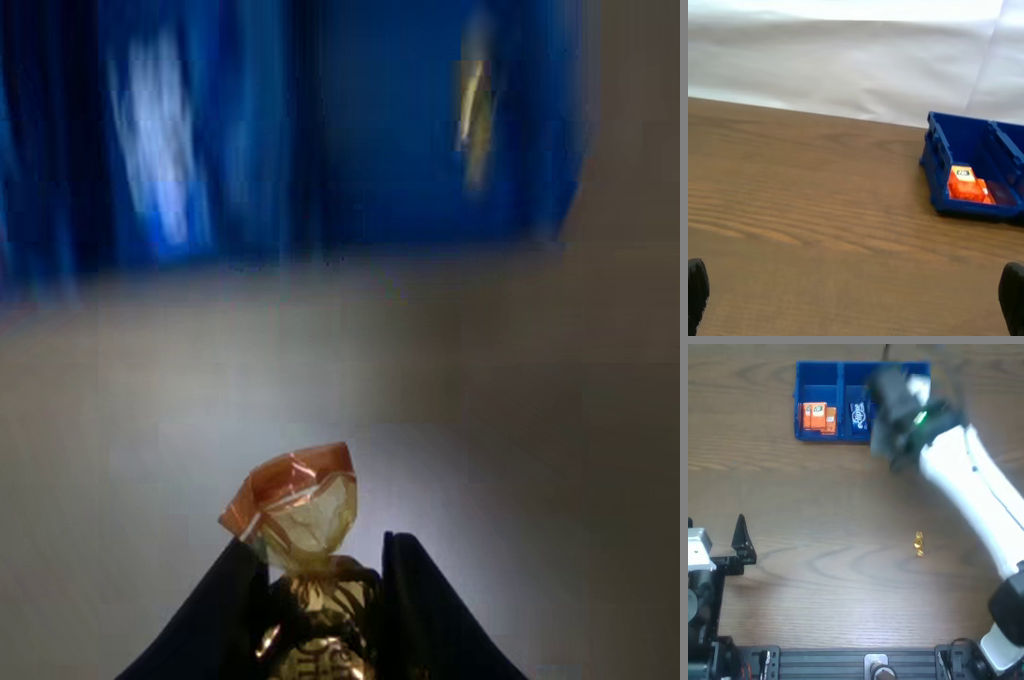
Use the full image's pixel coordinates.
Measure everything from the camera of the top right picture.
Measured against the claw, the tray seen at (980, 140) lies right.
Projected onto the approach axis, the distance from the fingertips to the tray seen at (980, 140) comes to 38.1 centimetres.
